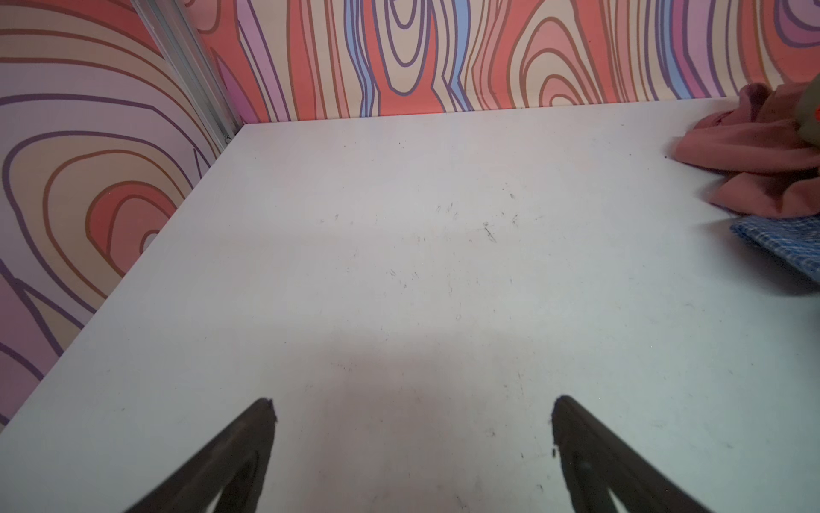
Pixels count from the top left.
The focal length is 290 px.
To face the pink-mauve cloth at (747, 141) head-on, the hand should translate 28.7 cm to the right and 5.8 cm up.
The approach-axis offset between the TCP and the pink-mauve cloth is 19.1 cm.
